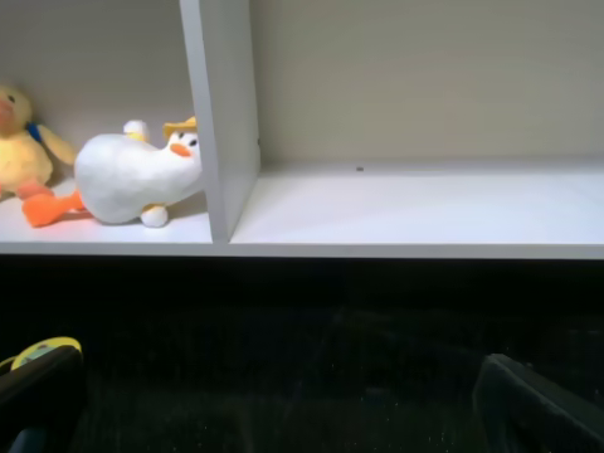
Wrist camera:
How far apart, point to point, are point [507, 87] and the yellow duck @ [3, 144]? About 50.5 cm
Distance from point [520, 125] to point [152, 154]? About 36.3 cm
How far is point [165, 200] away from point [230, 409]? About 17.1 cm
Which lies at a shorter distance from the camera: the yellow duck @ [3, 144] or point [152, 154]? Point [152, 154]
What is the distance between the camera and point [520, 125]? About 43.3 cm
Depth reading at point [230, 409]? About 28.5 cm
How much distance separates the camera from point [507, 87]? About 41.8 cm
